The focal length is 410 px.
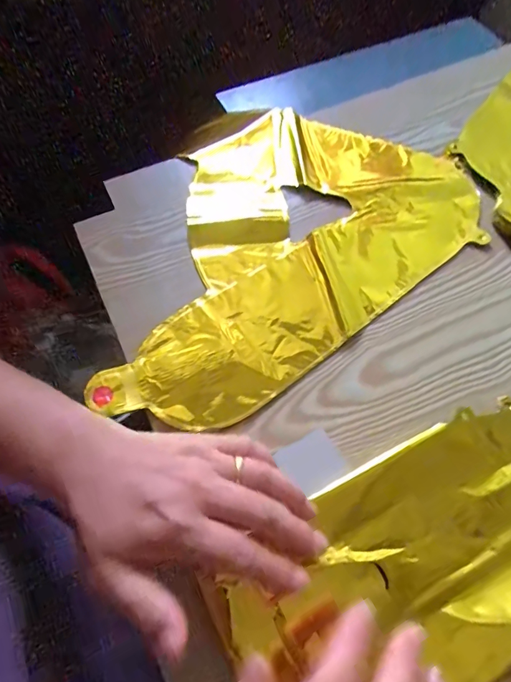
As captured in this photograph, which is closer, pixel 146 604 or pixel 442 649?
pixel 146 604

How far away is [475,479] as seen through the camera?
294 mm

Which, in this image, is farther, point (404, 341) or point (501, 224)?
point (501, 224)

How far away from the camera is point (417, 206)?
1.354 feet

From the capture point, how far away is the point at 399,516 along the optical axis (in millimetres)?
280

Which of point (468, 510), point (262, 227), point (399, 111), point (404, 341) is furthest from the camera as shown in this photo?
point (399, 111)

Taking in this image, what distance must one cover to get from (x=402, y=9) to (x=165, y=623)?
75.7 centimetres

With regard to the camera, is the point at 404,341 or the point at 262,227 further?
the point at 262,227

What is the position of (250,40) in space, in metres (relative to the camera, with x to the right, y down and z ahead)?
(-0.006, -0.349, 0.479)

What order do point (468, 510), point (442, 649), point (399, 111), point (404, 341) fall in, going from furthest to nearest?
point (399, 111)
point (404, 341)
point (468, 510)
point (442, 649)

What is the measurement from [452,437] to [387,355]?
0.08 m

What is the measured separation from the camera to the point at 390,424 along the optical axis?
1.023 feet

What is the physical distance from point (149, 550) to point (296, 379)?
16.6cm

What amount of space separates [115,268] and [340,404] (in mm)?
235

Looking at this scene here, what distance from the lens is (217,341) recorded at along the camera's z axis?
0.34 meters

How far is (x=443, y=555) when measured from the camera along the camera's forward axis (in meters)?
0.27

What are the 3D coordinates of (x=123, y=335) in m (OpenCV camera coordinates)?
(-0.125, -0.006, 0.389)

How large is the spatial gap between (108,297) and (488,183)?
401mm

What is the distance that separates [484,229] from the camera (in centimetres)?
40.0

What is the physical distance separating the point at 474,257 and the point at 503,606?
28.1 centimetres

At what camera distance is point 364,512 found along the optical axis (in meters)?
0.28

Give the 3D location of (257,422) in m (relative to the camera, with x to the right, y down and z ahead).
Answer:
(0.002, 0.062, 0.312)

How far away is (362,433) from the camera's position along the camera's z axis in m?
0.31
